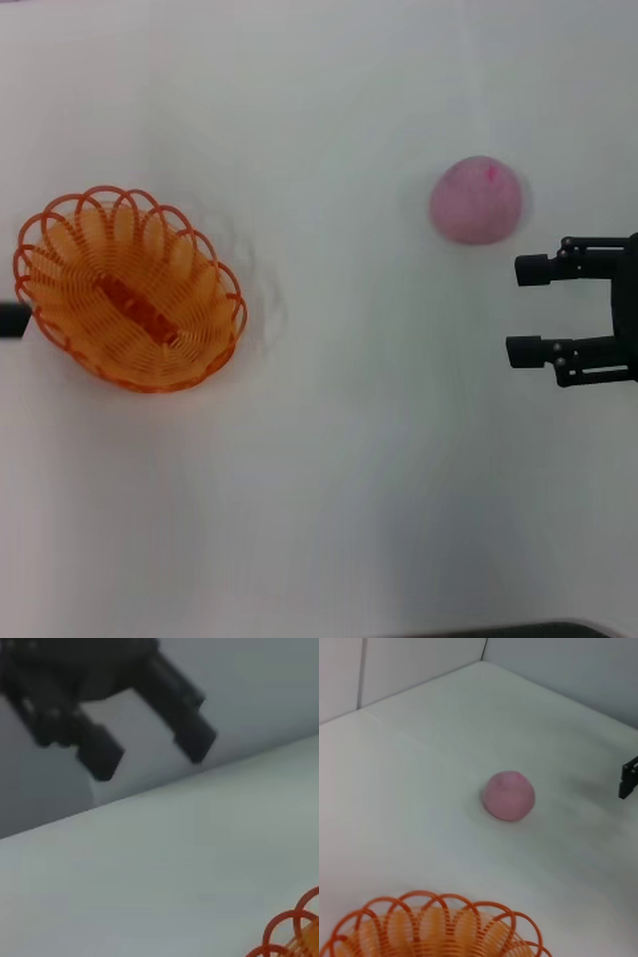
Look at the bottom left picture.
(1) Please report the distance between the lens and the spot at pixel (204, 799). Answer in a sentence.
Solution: Its depth is about 33.6 inches.
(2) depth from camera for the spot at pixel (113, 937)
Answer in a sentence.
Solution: Its depth is about 24.8 inches.
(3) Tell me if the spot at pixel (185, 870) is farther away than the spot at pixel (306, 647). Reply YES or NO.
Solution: NO
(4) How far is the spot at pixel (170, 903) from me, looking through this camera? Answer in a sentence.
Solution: It's about 25.9 inches away.
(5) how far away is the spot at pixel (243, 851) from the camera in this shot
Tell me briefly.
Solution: Close to 28.0 inches.
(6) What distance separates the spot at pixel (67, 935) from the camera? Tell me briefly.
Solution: About 25.8 inches from the camera.
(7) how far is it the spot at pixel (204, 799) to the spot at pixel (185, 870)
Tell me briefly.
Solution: approx 6.3 inches
